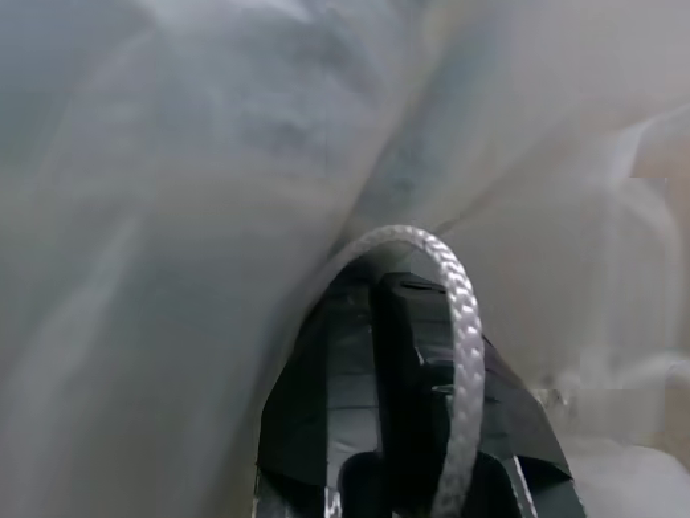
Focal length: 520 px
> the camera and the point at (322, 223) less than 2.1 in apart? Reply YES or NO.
NO
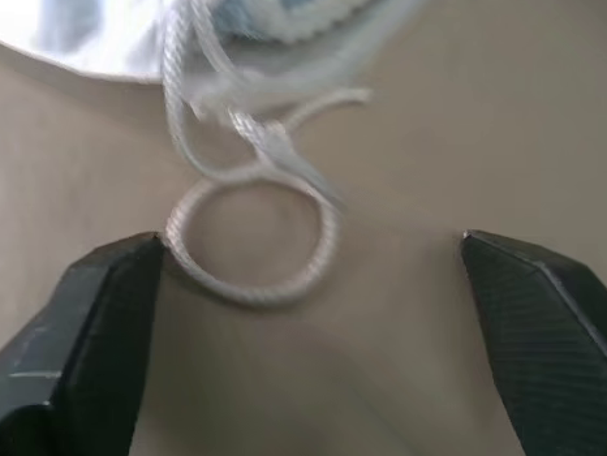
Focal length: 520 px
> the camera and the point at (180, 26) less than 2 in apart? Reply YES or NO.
NO
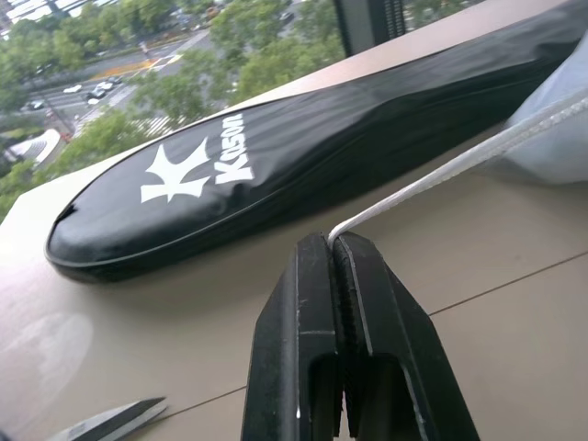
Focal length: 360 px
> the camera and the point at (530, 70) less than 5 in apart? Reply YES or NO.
NO
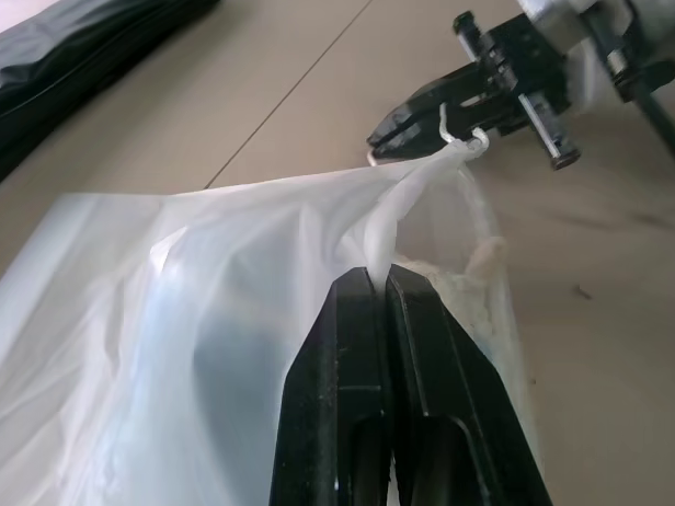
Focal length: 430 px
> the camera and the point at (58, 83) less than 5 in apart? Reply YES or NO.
NO
